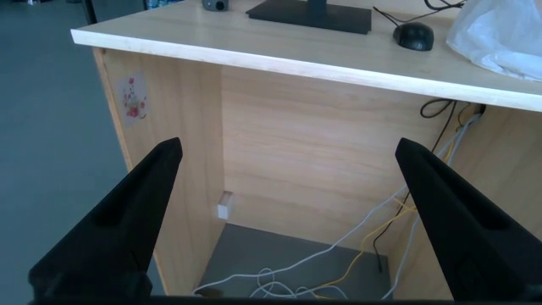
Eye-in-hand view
Question: How far off is the spot at pixel (528,136) from whoever took this picture? No need to be exact. Reply in plain English.
Answer: The spot at pixel (528,136) sits 62 cm from the camera.

Question: How far off is the spot at pixel (389,275) from whoever took this picture? No need to be exact. Reply in plain English.
Answer: The spot at pixel (389,275) sits 119 cm from the camera.

Question: How far off is the spot at pixel (0,120) from whoever took this picture? No need to be exact. Reply in plain English.
Answer: The spot at pixel (0,120) sits 165 cm from the camera.

Question: How far off is the spot at pixel (30,247) from whoever took this picture? No need to be exact. Reply in plain English.
Answer: The spot at pixel (30,247) sits 116 cm from the camera.

Question: How far off is the spot at pixel (67,74) from whoever took this picture? No need to be exact. Reply in plain English.
Answer: The spot at pixel (67,74) sits 199 cm from the camera.

Question: How far off is the spot at pixel (501,34) from whoever took this picture? No need to be exact. Reply in plain English.
Answer: The spot at pixel (501,34) sits 40 cm from the camera.

Question: Camera-to-spot at pixel (69,82) range? No need to be exact. Reply in plain English.
Answer: The spot at pixel (69,82) appears at a camera distance of 192 cm.

Question: Give an estimate of the distance between the spot at pixel (528,136) and the spot at pixel (0,120). No need to be exact. Reply in plain English.
Answer: The spot at pixel (528,136) and the spot at pixel (0,120) sit about 245 cm from each other.

